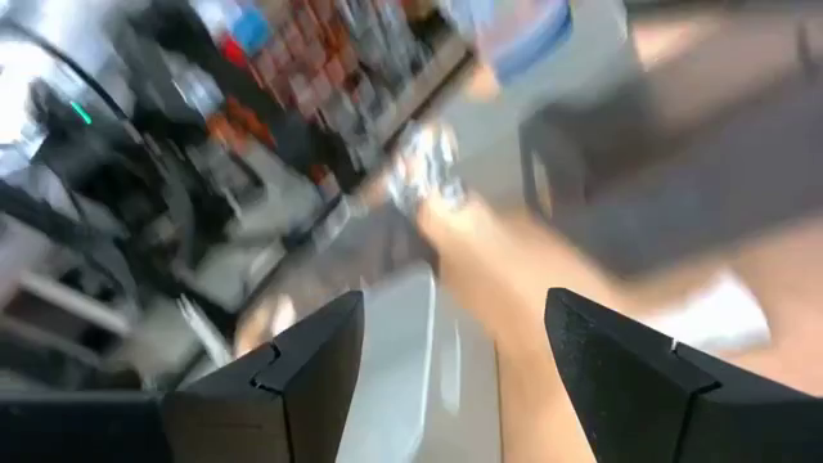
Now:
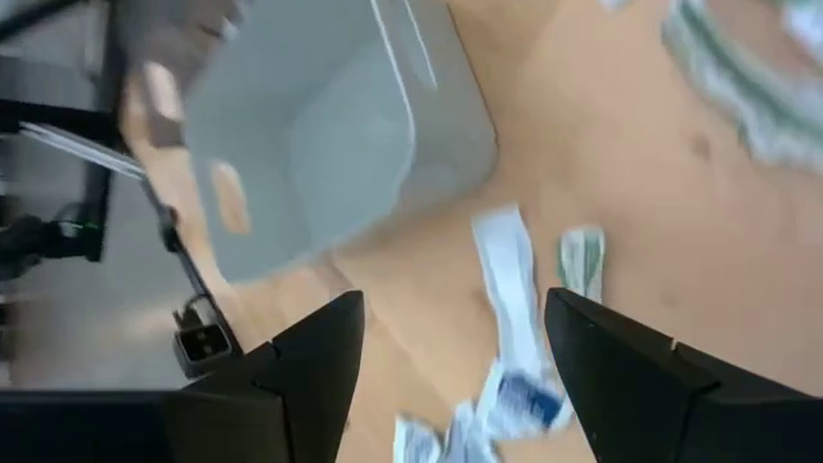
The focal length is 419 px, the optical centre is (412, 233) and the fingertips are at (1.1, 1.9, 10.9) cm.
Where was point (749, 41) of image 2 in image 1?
out of view
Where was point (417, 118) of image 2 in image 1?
[426, 431]
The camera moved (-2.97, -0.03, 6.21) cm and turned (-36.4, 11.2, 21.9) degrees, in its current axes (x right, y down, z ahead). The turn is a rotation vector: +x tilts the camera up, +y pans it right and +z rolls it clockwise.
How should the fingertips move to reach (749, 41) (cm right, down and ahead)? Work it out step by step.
Same point in image 1: out of view, so can't triangulate
Depth ≈ 14.9 cm
Right of the camera = (x − centre x) × depth / focal length = (749 − 412) × 14.9 / 419 = 12.0 cm
Down from the camera = (y − centre y) × depth / focal length = (41 − 233) × 14.9 / 419 = -6.8 cm
From the fingertips = (right, down, depth) − fingertips = (12.0, -6.8, 14.9) − (1.1, 1.9, 10.9) = (10.9, -8.7, 4.0) cm
Would closing now pinch that exact spot? no
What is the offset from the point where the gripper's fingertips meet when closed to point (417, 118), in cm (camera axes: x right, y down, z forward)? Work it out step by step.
Same point in image 1: (426, 431)
Lens distortion: small
Corrected for the turn = (426, 431) rotated by (36.4, -11.2, -21.9) degrees = (363, 154)
Parallax in x = 363 − 417 = -54 px
Pixels from centre = 363 − 412 = -49 px
Depth = (focal length × move right − pixels from centre × move ahead) / parallax = (419 × (-2.97) − (-49) × 6.21) / (-54) = (-1244.43 − (-304.29)) / (-54) = -940.14 / (-54) = 17.4 cm
Right of the camera = (x − centre x) × depth / focal length = (417 − 412) × 17.4 / 419 = 0.2 cm
Down from the camera = (y − centre y) × depth / focal length = (118 − 233) × 17.4 / 419 = -4.8 cm
From the fingertips = (right, down, depth) − fingertips = (0.2, -4.8, 17.4) − (1.1, 1.9, 10.9) = (-0.9, -6.7, 6.5) cm
Would closing now pinch that exact spot? no
